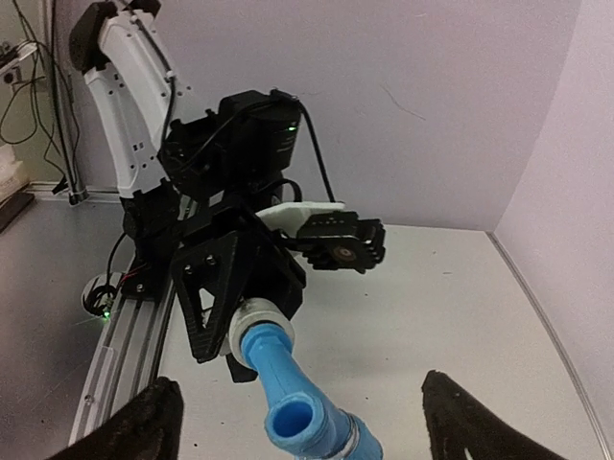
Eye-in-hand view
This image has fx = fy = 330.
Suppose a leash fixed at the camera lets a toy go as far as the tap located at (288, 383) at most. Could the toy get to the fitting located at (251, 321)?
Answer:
no
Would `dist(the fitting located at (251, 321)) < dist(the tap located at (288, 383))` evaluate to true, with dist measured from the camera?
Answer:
no
